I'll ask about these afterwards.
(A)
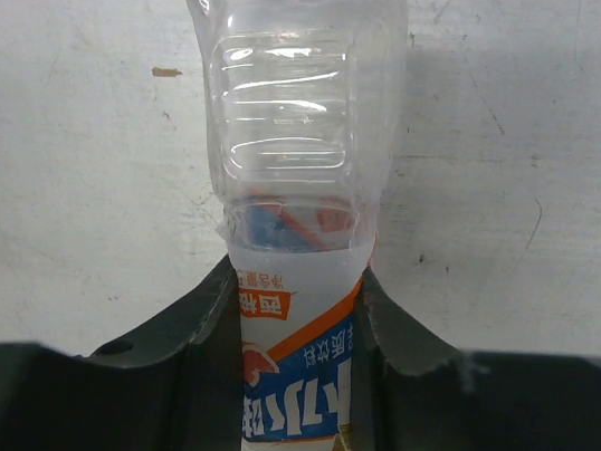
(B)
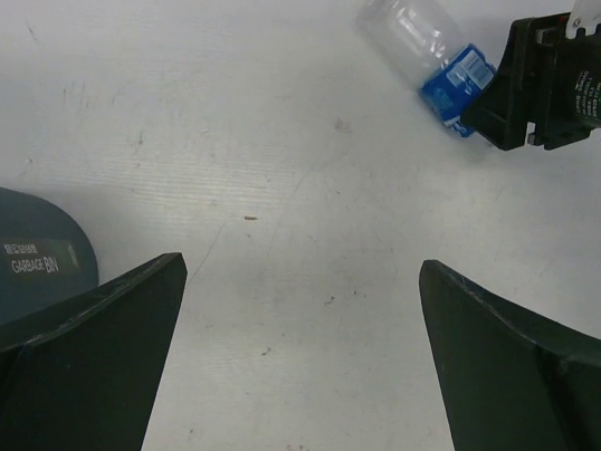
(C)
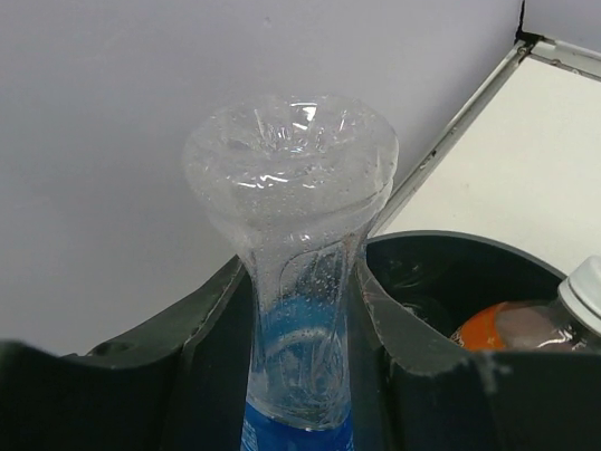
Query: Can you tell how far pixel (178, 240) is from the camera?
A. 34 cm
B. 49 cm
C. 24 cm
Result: A
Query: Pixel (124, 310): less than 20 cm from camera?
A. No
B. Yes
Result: A
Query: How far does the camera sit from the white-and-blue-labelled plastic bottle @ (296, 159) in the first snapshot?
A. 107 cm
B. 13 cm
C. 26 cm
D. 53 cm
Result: B
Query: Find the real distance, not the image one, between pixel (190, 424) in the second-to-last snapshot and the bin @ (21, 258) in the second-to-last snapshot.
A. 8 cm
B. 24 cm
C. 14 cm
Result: B
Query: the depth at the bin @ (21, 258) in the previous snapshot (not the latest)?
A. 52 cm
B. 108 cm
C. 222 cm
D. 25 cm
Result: D
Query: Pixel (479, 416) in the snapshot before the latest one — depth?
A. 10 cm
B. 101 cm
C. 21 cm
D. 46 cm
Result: A
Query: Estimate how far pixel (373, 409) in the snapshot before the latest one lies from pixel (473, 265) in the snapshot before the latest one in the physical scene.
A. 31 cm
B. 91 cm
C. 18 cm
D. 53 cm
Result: C
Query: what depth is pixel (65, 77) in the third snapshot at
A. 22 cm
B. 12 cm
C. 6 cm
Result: A
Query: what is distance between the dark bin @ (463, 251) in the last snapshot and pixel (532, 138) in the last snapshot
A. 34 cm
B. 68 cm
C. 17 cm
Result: A
